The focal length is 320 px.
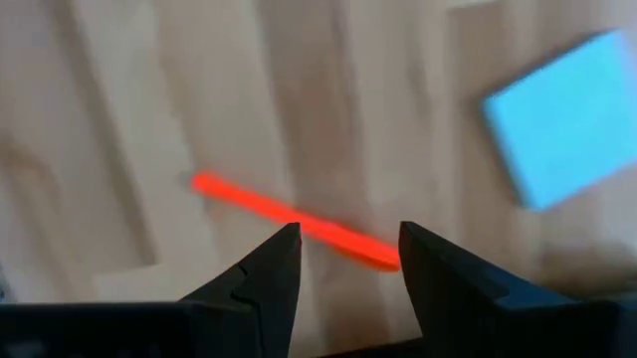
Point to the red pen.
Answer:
[289,216]

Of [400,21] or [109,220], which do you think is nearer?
[400,21]

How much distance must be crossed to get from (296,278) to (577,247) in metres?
0.206

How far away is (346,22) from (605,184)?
0.184 m

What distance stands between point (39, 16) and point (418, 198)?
223 millimetres

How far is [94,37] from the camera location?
16.4 cm

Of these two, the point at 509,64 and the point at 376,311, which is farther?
the point at 376,311

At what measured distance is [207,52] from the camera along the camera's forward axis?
0.553ft

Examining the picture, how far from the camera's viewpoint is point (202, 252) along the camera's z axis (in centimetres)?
19.7

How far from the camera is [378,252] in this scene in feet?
0.646

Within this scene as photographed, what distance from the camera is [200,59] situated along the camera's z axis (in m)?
0.169

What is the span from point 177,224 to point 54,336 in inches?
6.61

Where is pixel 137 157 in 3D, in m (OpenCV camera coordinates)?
(-0.106, -0.013, 0.181)

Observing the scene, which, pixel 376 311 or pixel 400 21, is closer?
pixel 400 21

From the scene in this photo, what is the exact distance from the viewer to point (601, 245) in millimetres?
206

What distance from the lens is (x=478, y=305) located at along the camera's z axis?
0.061 m

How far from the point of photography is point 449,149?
18.7 cm

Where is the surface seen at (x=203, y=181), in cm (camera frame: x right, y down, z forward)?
(-7.0, 0.1, 18.5)
